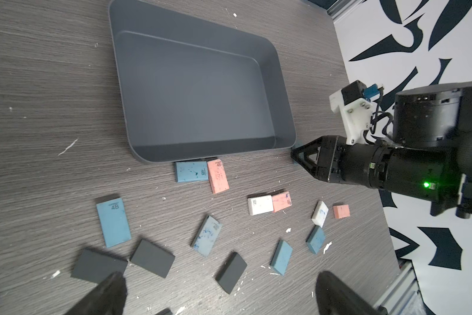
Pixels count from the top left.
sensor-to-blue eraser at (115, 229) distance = 8 in
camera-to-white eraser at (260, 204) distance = 13 in
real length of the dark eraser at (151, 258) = 2 in
